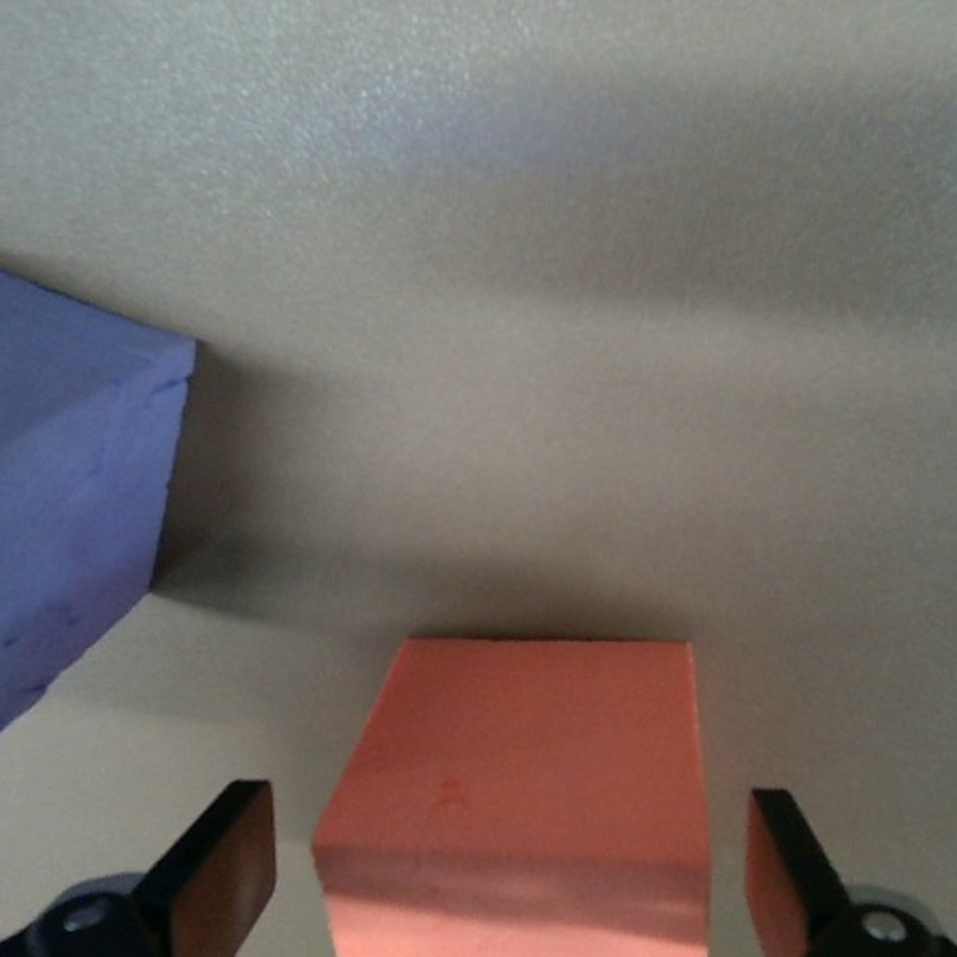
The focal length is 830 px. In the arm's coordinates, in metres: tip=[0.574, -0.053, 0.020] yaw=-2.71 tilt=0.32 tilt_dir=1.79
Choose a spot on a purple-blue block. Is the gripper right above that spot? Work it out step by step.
Purple-blue block: at (5, 555)
Spot straight below the gripper: (511, 832)
Offset right in the image ≈ -0.064 m
Offset up in the image ≈ 0.074 m
Image right, in the arm's axes = (cos(yaw), sin(yaw)) = (cos(-2.71), sin(-2.71)) = (-0.908, -0.418)
Image up, in the arm's axes = (-sin(yaw), cos(yaw)) = (0.418, -0.908)
Move = offset right · image right + offset up · image up = -0.064 · (-0.908, -0.418) + 0.074 · (0.418, -0.908) = (0.089, -0.040) m
New position = tip + move = (0.574, -0.053) + (0.089, -0.040) = (0.663, -0.093) m
Distance to move = √(0.089² + (-0.040)²) = 0.098 m
Lined up (within 0.02 m)? 0.098 ≥ 0.02, so no
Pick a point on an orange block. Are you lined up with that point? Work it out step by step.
Orange block: at (512, 789)
Spot straight below the gripper: (511, 832)
Offset right in the image ≈ 0.005 m
Offset up in the image ≈ 0.027 m
Image right, in the arm's axes = (cos(yaw), sin(yaw)) = (cos(-2.71), sin(-2.71)) = (-0.908, -0.418)
Image up, in the arm's axes = (-sin(yaw), cos(yaw)) = (0.418, -0.908)
Move = offset right · image right + offset up · image up = 0.005 · (-0.908, -0.418) + 0.027 · (0.418, -0.908) = (0.007, -0.027) m
New position = tip + move = (0.574, -0.053) + (0.007, -0.027) = (0.581, -0.080) m
Distance to move = √(0.007² + (-0.027)²) = 0.028 m
Lined up (within 0.02 m)? 0.028 ≥ 0.02, so no
